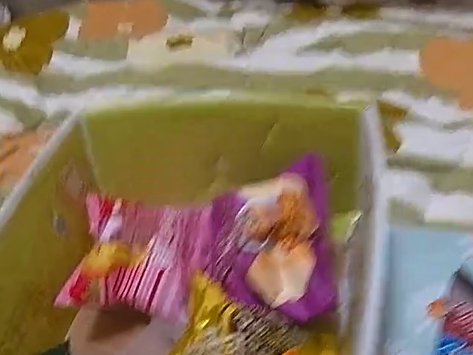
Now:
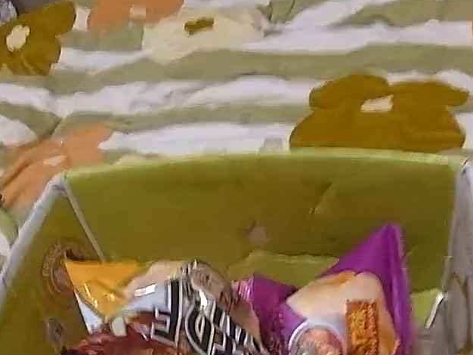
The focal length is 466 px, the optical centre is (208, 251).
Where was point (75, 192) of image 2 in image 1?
[87, 121]
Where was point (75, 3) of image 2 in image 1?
[69, 14]
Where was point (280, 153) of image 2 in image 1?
[241, 98]
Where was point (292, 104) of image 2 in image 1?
hidden
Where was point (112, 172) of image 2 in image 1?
[118, 107]
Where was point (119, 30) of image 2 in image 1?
[106, 42]
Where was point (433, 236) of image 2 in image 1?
[348, 162]
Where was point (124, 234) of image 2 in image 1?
[119, 162]
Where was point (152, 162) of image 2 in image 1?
[149, 103]
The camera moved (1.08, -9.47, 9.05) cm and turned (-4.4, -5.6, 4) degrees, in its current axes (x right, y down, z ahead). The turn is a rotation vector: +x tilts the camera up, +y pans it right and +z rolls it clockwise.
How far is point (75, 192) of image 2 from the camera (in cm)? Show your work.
Same point in image 1: (87, 121)
Lens distortion: too large to triangulate
Depth ~ 30.0 cm
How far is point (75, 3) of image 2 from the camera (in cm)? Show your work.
Same point in image 1: (69, 14)
Lens distortion: too large to triangulate
Depth ~ 102.2 cm
